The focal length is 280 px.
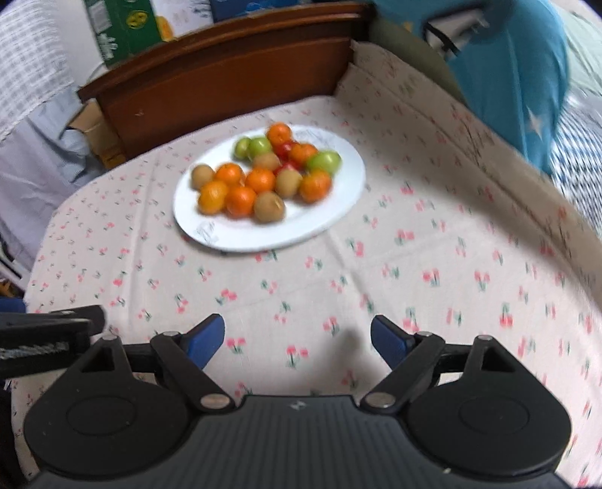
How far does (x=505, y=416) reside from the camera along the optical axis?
42 mm

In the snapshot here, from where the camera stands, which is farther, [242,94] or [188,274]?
[242,94]

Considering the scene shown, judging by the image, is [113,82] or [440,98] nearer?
[440,98]

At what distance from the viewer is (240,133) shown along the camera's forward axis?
376mm

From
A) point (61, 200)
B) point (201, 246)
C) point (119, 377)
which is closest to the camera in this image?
point (119, 377)

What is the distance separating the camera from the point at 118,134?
1.278ft

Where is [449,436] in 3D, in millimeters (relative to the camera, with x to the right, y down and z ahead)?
(30, 36, 41)

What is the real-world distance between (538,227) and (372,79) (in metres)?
0.28

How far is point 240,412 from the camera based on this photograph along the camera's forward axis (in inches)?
2.08

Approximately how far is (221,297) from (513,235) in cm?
26.2

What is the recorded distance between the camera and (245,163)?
1.043ft

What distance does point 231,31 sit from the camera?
293 millimetres

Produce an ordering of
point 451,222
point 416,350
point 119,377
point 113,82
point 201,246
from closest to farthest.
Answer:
point 119,377 → point 416,350 → point 451,222 → point 201,246 → point 113,82

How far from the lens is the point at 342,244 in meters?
0.23

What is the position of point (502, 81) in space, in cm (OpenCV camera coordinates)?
(15.9, -13.4, 14.3)

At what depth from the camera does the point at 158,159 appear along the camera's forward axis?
0.38 m

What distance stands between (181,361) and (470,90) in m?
0.28

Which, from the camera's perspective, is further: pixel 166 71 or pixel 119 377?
pixel 166 71

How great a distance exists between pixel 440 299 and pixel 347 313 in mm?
70

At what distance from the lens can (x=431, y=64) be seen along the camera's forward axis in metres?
0.22

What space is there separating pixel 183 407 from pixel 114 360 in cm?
3.3

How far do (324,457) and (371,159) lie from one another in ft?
1.00

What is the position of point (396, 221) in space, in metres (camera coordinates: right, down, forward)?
(0.086, -0.028, 0.236)
